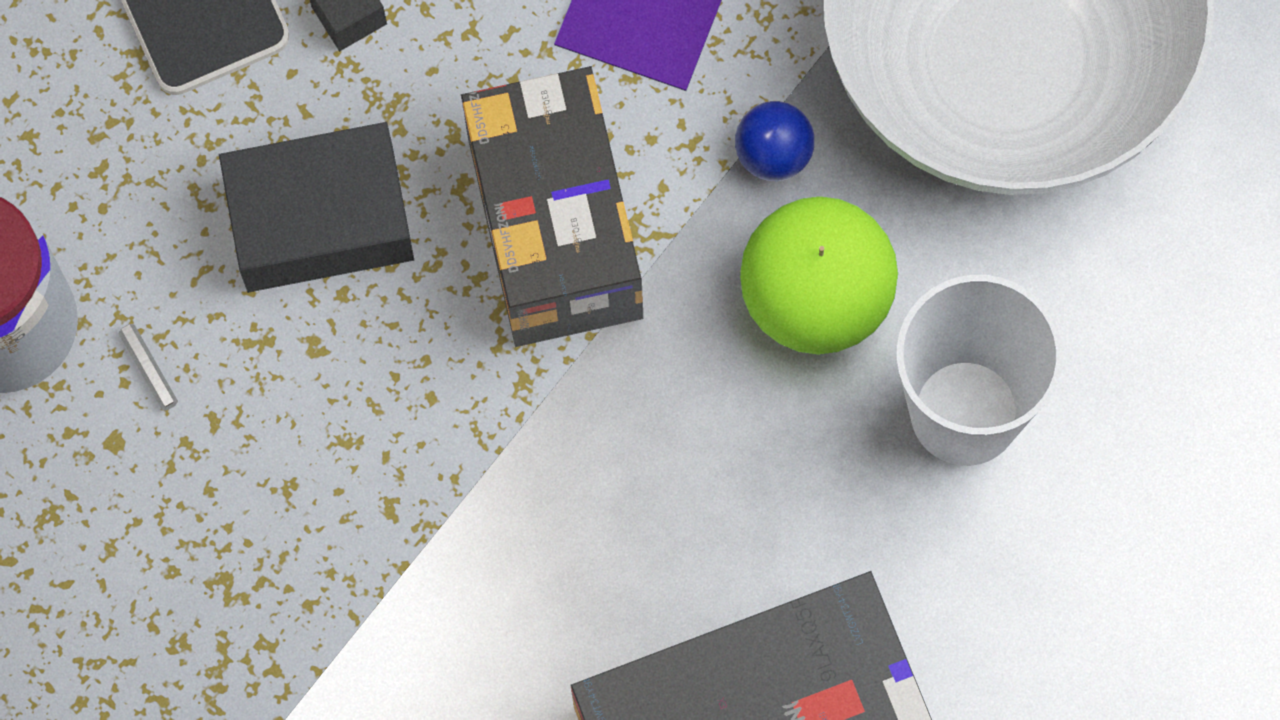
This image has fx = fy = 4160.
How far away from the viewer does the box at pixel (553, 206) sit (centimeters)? 204 centimetres from the camera.
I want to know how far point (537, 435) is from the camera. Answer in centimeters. 208 centimetres from the camera.
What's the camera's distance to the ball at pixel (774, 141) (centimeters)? It's roughly 208 centimetres from the lens.
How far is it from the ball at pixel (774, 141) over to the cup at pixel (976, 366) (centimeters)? About 15 centimetres apart.
